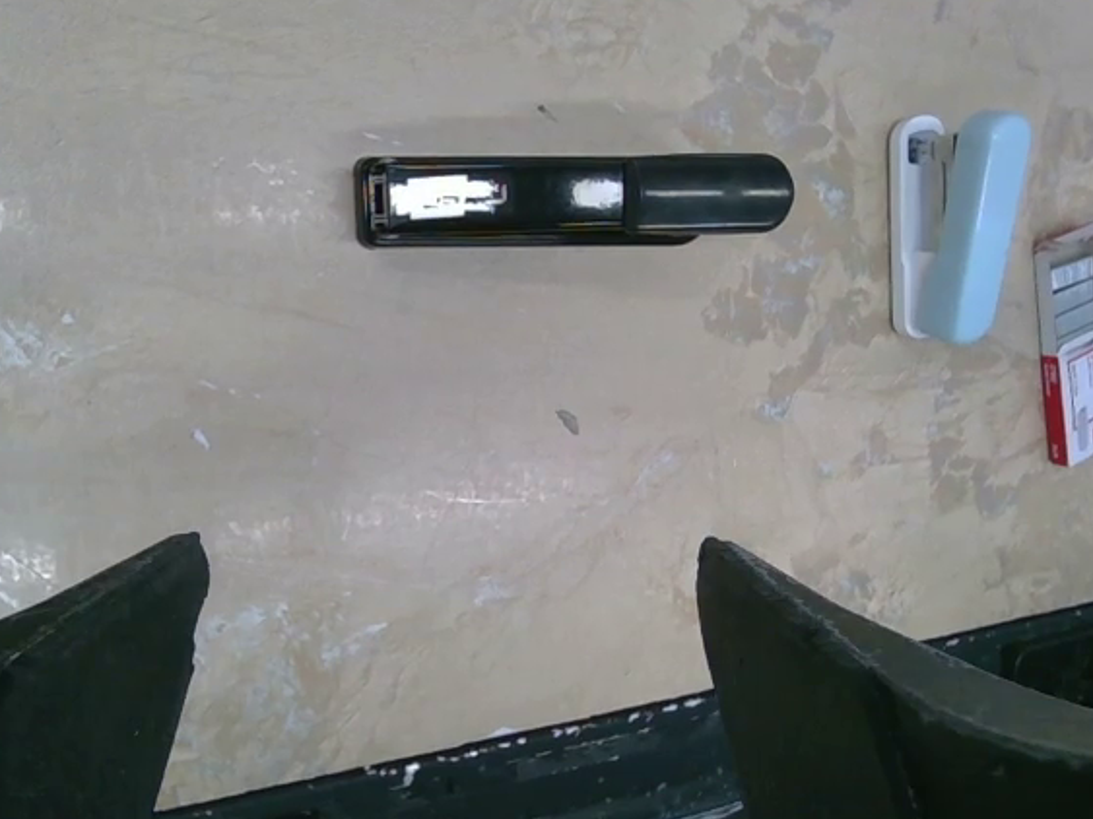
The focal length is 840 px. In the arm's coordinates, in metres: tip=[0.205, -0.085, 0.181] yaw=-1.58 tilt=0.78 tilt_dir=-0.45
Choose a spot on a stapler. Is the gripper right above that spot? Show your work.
Stapler: pixel (573, 196)
Where the gripper would land: (286, 410)
Error right in the image ~ 0.088 m
Error up in the image ~ 0.076 m
Image right, in the arm's axes = (cos(yaw), sin(yaw)) = (cos(-1.58), sin(-1.58)) = (-0.009, -1.000)
Image up, in the arm's axes = (-sin(yaw), cos(yaw)) = (1.000, -0.009)
Move = error right * image right + error up * image up = 0.088 * (-0.009, -1.000) + 0.076 * (1.000, -0.009) = (0.075, -0.089) m
New position = tip + move = (0.205, -0.085) + (0.075, -0.089) = (0.280, -0.174) m
Length of the move = sqrt(0.075**2 + (-0.089)**2) = 0.116 m
Lined up (within 0.02 m)? 0.116 >= 0.02, so no
